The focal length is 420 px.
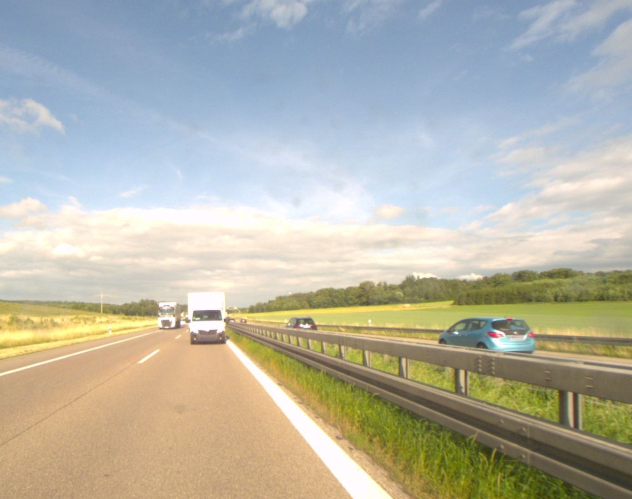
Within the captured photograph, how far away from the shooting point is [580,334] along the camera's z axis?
15295mm

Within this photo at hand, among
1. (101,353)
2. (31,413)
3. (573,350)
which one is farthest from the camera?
(101,353)

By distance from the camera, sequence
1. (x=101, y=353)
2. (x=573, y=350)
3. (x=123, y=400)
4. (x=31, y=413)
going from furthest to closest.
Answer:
1. (x=101, y=353)
2. (x=573, y=350)
3. (x=123, y=400)
4. (x=31, y=413)

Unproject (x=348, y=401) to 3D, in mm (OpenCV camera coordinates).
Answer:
(470, 2422, 6871)

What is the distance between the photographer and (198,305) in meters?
24.2

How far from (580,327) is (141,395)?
1339 centimetres

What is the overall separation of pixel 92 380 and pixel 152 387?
227cm

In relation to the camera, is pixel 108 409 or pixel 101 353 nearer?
pixel 108 409

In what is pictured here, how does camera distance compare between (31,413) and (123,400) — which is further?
(123,400)

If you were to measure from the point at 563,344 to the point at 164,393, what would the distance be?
11.8 meters

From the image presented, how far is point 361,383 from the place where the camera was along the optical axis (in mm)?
6170

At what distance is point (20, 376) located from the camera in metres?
10.9

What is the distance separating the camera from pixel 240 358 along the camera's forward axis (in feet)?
53.7

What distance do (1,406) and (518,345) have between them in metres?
15.6

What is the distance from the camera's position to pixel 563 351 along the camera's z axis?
1437 centimetres

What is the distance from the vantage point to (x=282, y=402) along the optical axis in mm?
7949

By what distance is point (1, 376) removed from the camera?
10.9 meters

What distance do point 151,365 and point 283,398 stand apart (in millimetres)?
6981

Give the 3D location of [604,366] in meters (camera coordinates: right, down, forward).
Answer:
(8.23, 3.67, 15.02)

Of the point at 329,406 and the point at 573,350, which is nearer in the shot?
the point at 329,406

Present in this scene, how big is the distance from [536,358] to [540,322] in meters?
1.15

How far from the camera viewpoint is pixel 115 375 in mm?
10884

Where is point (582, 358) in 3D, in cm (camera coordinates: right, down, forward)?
(725, 327, 1421)
